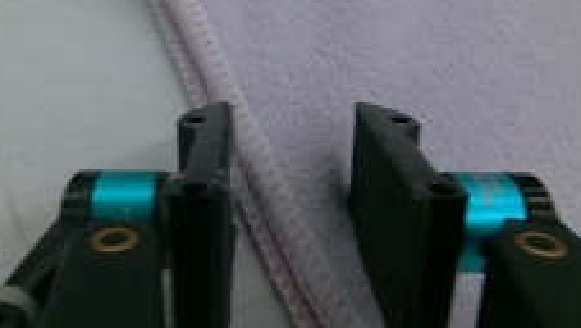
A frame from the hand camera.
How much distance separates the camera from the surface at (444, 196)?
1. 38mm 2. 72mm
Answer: 2
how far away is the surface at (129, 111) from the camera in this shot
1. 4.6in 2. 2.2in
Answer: 1
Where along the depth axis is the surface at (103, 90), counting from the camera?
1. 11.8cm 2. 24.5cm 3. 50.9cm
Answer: 1
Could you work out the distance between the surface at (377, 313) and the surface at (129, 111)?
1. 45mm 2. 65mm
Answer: 2
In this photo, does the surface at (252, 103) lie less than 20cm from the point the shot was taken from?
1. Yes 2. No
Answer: 1
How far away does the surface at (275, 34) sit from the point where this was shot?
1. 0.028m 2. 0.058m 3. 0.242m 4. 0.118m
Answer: 4
